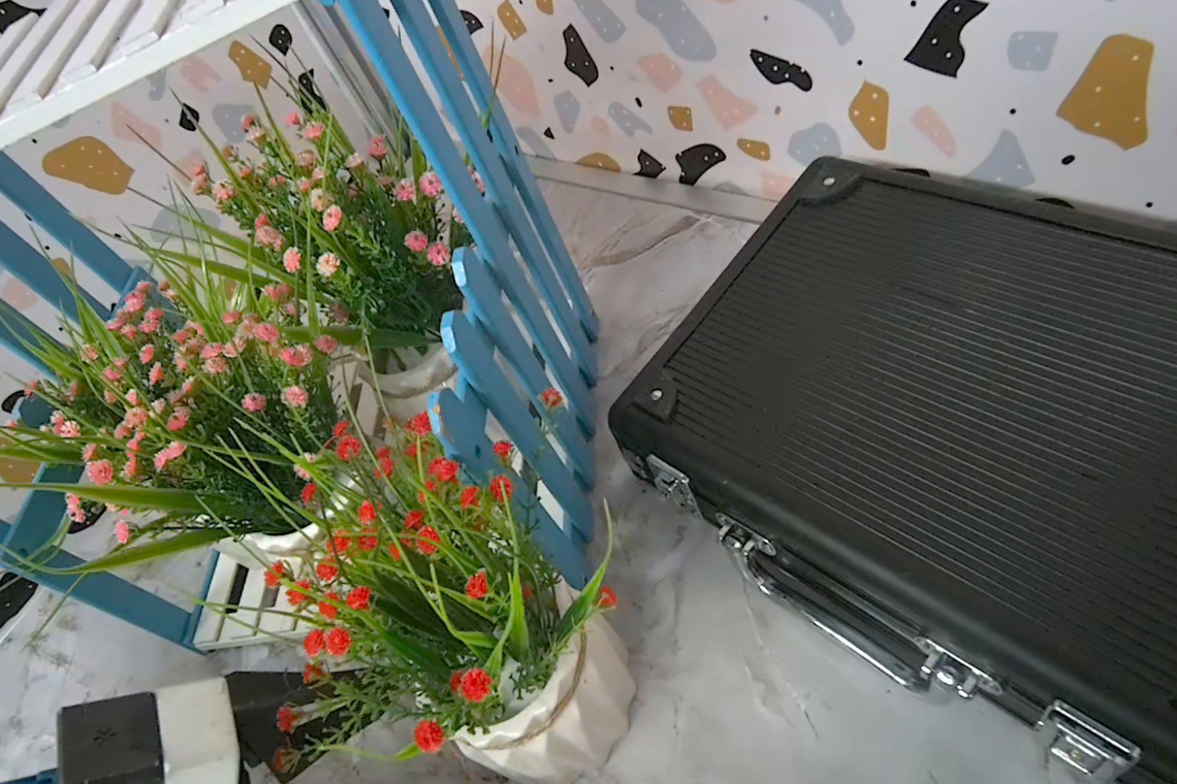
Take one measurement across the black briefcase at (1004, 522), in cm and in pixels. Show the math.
Real size: about 21.7 cm
Edges: (921, 687), (1154, 226)
Apparent size = sqrt((1154 - 921)^2 + (687 - 226)^2) = 517 px
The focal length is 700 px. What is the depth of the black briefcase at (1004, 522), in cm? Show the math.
Distance from the camera = focal length * real size / apparent size = 700 * 21.7 / 517 = 29.4 cm
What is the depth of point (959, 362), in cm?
31.3
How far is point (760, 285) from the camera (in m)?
0.376
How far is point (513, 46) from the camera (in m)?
0.563
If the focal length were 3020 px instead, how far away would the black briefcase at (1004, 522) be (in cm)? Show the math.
Distance from the camera = focal length * real size / apparent size = 3020 * 21.7 / 517 = 126.8 cm
